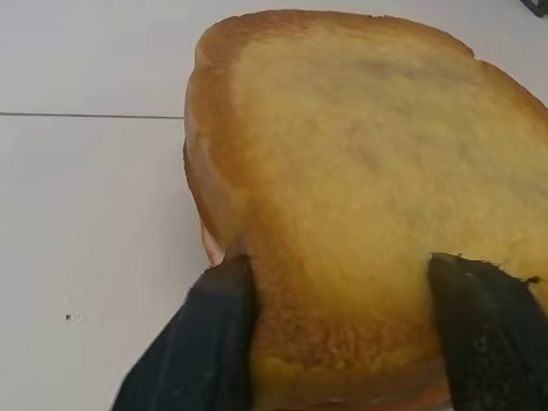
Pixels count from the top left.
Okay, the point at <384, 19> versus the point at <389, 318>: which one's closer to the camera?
The point at <389, 318>
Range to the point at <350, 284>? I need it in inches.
3.7 inches
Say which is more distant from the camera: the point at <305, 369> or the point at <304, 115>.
The point at <304, 115>
